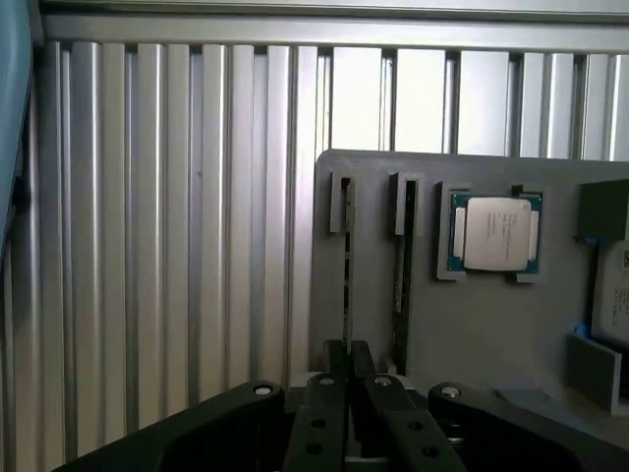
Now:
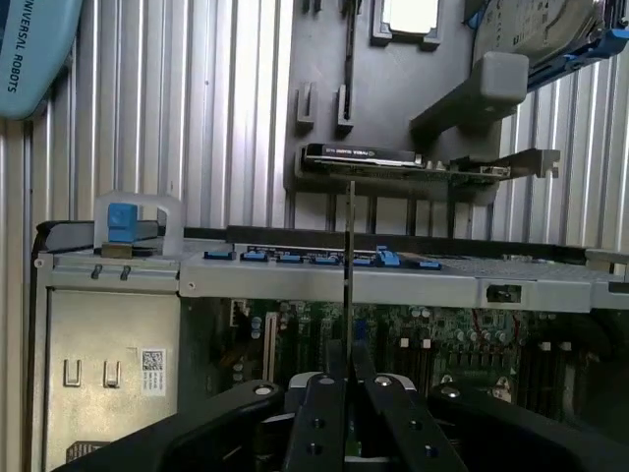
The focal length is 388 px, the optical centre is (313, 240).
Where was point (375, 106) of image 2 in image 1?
[439, 371]
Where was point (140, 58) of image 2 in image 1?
[95, 308]
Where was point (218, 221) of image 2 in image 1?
out of view
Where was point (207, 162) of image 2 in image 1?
hidden
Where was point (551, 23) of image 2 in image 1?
out of view
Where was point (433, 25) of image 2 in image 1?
[532, 256]
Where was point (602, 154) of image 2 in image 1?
out of view
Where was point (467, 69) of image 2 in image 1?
[581, 307]
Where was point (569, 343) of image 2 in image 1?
out of view
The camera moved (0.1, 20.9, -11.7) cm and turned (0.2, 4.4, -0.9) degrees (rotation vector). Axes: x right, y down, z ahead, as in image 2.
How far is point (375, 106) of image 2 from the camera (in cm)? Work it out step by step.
Same point in image 1: (439, 371)
Lens distortion: small
Corrected for the turn = (439, 371) rotated by (-0.2, -4.4, 0.9) degrees = (405, 371)
Shift in y = 371 - 106 = 265 px
Pixels from centre = 371 - 240 = 131 px
Depth = (focal length * move down - pixels from centre * move ahead) / shift = (388 * 20.9 - 131 * (-11.7)) / 265 = (8109.2 - (-1532.7)) / 265 = 9641.9 / 265 = 36.4 cm
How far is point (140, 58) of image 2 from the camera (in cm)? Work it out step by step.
Same point in image 1: (95, 308)
Lens distortion: small
Corrected for the turn = (95, 308) rotated by (-0.2, -4.4, 0.9) degrees = (53, 309)
Shift in y = 309 - 58 = 251 px
Pixels from centre = 309 - 240 = 69 px
Depth = (focal length * move down - pixels from centre * move ahead) / shift = (388 * 20.9 - 69 * (-11.7)) / 251 = (8109.2 - (-807.3)) / 251 = 8916.5 / 251 = 35.5 cm
